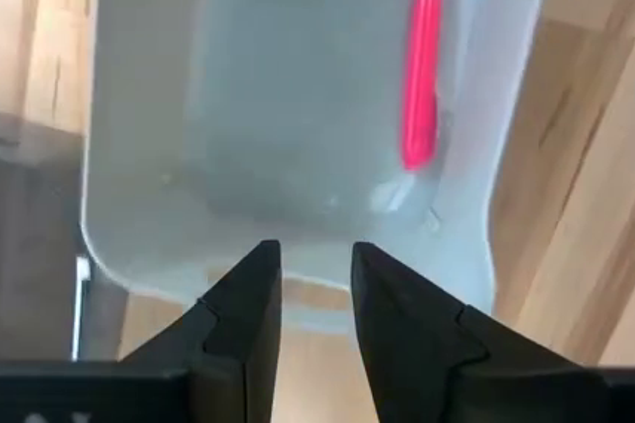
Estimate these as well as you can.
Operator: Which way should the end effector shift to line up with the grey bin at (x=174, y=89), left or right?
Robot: Left.
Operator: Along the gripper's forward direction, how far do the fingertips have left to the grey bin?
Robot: ~0.118 m.
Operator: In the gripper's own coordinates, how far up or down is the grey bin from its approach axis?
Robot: Up: 0.022 m.
